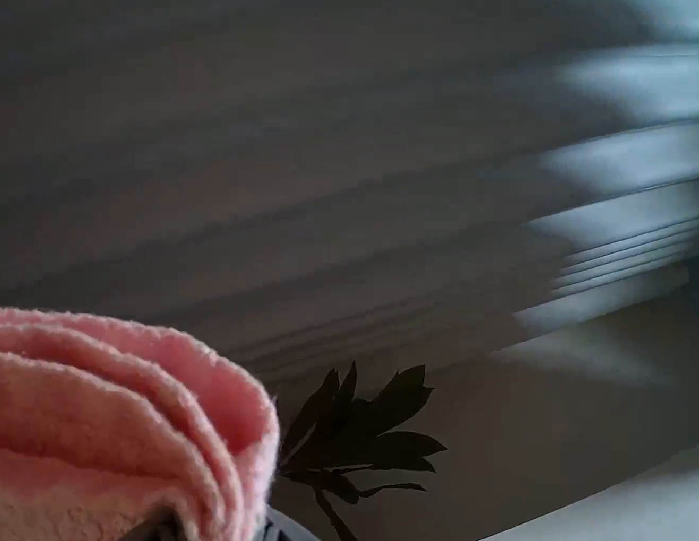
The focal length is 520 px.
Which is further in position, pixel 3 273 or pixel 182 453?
pixel 3 273

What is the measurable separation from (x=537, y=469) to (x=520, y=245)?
2.277 ft

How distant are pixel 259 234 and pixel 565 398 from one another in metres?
1.274

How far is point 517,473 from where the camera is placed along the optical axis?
159.8 centimetres

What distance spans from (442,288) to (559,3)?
0.716 metres

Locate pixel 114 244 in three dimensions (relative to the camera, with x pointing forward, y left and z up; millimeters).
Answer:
(931, 435, 62)

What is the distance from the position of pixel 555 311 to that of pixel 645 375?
1.505 ft

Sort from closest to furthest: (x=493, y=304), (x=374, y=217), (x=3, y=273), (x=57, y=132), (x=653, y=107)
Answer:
(x=57, y=132), (x=3, y=273), (x=374, y=217), (x=653, y=107), (x=493, y=304)

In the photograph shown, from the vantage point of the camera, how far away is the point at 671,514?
0.953 meters

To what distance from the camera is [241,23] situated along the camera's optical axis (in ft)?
2.663

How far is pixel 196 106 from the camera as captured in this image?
2.801 feet

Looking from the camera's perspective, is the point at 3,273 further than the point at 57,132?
Yes

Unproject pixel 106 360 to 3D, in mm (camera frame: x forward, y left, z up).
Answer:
(109, 54, -19)

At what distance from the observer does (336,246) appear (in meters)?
1.195

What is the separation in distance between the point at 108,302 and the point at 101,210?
220mm

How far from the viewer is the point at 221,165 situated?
94.0cm

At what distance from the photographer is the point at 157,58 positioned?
780mm

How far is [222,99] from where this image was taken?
2.851 feet

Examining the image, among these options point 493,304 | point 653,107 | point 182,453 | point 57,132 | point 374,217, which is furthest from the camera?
point 493,304

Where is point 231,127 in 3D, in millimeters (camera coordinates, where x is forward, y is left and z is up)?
(907, 197, 253)

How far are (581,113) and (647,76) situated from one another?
22.2 centimetres

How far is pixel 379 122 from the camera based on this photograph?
41.27 inches

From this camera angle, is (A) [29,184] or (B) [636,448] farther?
(B) [636,448]
